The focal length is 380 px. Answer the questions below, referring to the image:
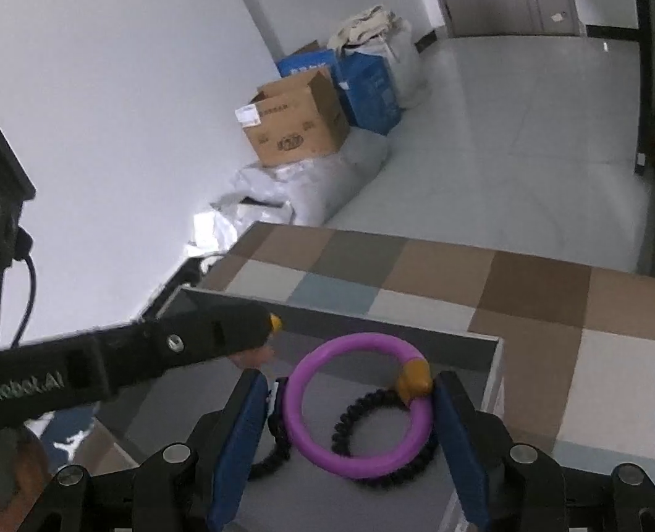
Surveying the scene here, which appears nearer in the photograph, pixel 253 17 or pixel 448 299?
pixel 448 299

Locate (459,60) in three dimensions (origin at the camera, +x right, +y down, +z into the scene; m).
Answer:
(0.657, -1.059, 1.666)

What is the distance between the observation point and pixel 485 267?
0.723ft

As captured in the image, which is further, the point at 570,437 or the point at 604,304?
the point at 604,304

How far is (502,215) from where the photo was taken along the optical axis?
0.833 m

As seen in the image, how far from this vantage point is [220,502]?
2.67 inches

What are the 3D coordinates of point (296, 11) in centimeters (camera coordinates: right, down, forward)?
(-13.1, -97.9, 122.8)

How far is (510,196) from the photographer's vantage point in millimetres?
868

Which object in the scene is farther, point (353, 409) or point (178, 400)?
point (178, 400)

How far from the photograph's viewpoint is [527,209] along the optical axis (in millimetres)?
814

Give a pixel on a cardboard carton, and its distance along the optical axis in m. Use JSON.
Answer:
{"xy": [296, 123], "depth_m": 1.019}

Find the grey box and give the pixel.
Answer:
[487,382]

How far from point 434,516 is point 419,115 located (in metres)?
1.432

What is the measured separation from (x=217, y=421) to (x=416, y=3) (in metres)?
2.432

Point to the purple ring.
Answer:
(358, 406)

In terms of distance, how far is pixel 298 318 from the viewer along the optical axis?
0.572ft

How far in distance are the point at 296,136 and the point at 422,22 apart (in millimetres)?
1545

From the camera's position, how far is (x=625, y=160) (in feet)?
2.569

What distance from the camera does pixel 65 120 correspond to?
733 mm

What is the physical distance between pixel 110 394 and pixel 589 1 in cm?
242.3
